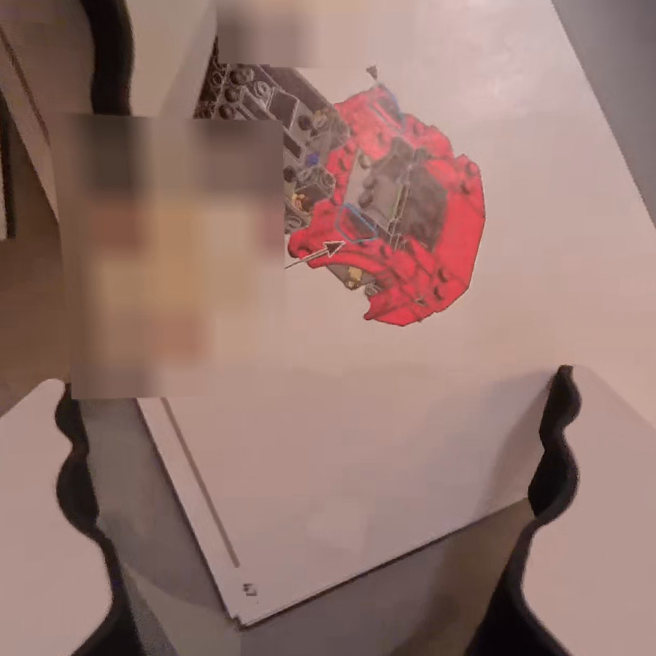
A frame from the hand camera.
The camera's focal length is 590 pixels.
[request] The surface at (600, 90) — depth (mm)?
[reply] 153 millimetres.
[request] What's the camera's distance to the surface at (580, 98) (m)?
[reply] 0.152 metres.
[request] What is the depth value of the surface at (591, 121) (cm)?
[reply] 15.2 centimetres.
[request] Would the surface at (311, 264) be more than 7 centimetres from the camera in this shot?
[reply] Yep.
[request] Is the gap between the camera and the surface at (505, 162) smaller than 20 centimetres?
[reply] Yep.
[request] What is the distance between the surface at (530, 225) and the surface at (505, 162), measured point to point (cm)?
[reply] 1.6 centimetres.
